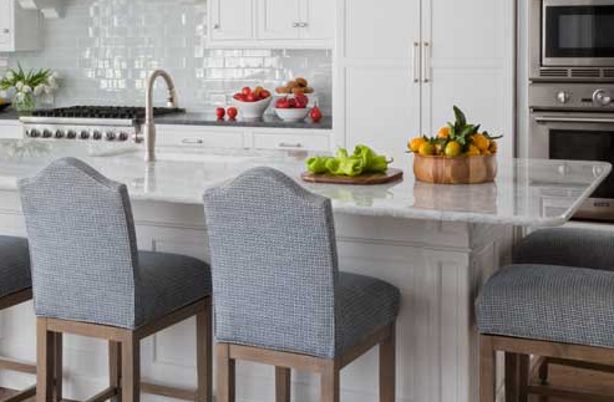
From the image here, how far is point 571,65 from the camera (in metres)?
5.20

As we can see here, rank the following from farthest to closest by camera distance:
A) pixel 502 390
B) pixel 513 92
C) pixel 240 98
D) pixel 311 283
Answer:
pixel 240 98 > pixel 513 92 > pixel 502 390 > pixel 311 283

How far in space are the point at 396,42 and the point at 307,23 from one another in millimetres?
787

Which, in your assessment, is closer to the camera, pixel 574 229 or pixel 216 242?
pixel 216 242

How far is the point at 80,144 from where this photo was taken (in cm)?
471

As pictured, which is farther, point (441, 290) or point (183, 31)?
point (183, 31)

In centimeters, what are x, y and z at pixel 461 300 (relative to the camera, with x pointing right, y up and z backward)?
(47, -30, -335)

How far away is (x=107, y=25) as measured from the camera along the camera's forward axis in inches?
283

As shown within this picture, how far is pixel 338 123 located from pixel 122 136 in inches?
55.6

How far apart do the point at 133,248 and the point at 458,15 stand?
9.05ft

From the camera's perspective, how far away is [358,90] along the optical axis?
5.66 m

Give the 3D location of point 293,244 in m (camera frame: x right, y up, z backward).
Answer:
(-0.04, -0.12, -2.92)

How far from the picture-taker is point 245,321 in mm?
3059

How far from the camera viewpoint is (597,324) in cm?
306

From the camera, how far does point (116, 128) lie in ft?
20.9

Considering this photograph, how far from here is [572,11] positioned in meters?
5.17

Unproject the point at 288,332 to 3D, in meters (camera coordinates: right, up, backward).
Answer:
(-0.05, -0.36, -3.01)

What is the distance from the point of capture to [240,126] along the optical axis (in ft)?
20.1

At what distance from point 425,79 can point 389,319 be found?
246cm

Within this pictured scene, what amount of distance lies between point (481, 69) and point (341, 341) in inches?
107

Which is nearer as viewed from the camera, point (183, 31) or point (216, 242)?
point (216, 242)

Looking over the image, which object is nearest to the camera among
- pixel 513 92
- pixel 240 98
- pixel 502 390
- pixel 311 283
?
pixel 311 283

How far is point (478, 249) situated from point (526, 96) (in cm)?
211
